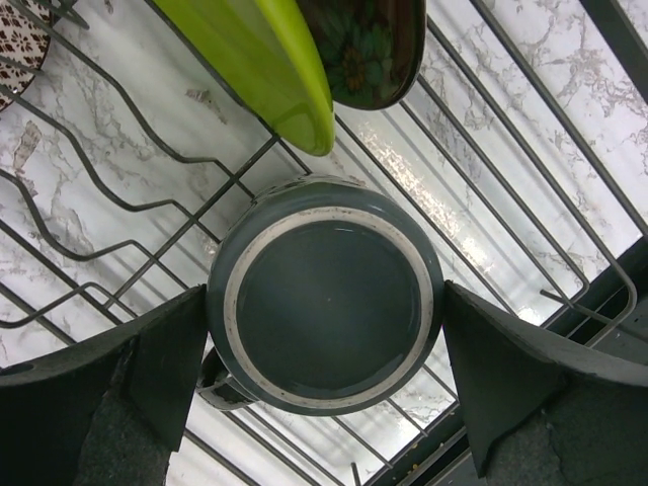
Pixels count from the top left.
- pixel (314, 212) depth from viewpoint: 12.3cm.
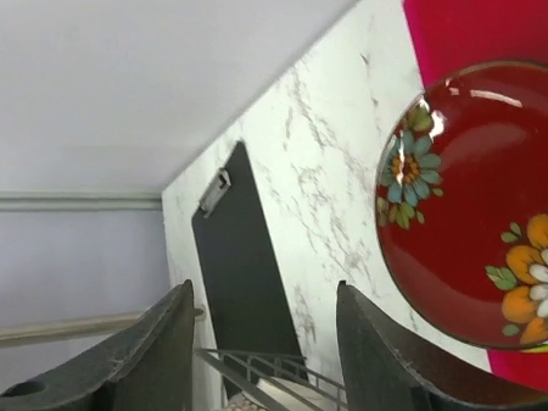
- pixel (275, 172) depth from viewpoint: 52.5cm.
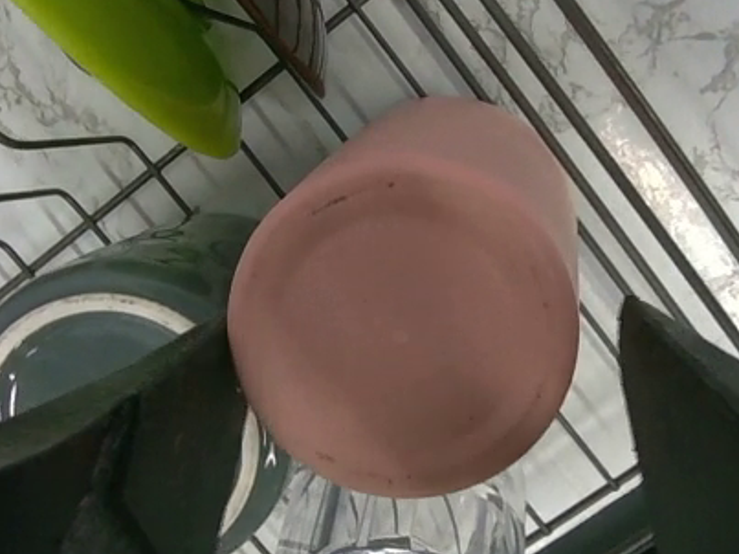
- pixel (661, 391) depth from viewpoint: 11.8cm.
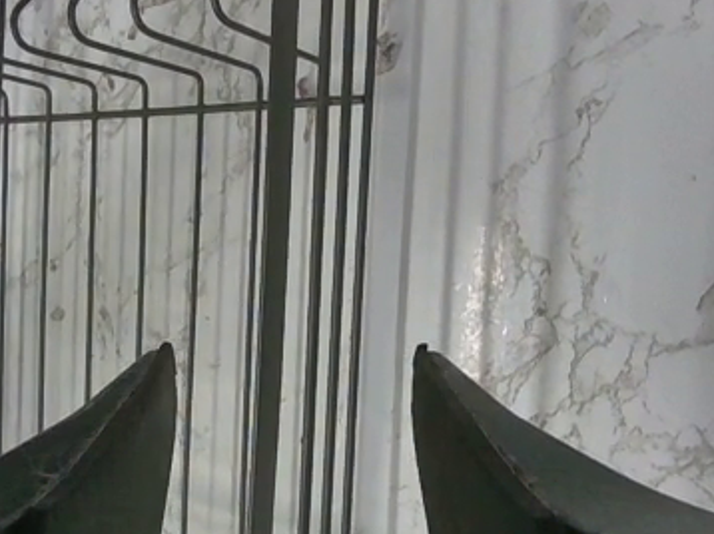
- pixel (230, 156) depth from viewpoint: 33.6cm.
